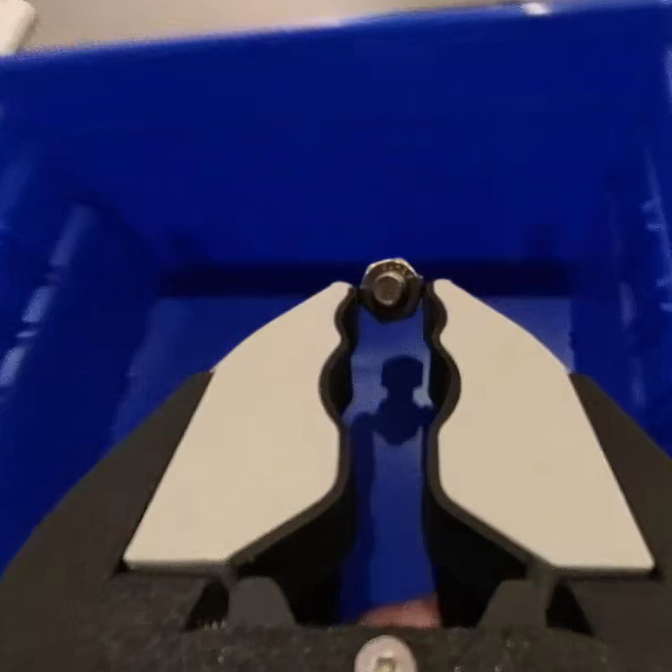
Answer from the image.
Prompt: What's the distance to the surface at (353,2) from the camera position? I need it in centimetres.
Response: Its depth is about 31.4 centimetres.

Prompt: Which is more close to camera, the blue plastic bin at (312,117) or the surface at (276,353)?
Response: The surface at (276,353) is the nearer one.

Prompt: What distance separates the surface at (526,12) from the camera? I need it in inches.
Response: 4.8 inches from the camera.

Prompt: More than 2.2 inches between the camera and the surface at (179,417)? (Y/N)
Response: Y

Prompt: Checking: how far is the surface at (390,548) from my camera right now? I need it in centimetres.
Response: It's 17.0 centimetres away.

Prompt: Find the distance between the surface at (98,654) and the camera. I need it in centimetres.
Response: Depth: 5.8 centimetres.

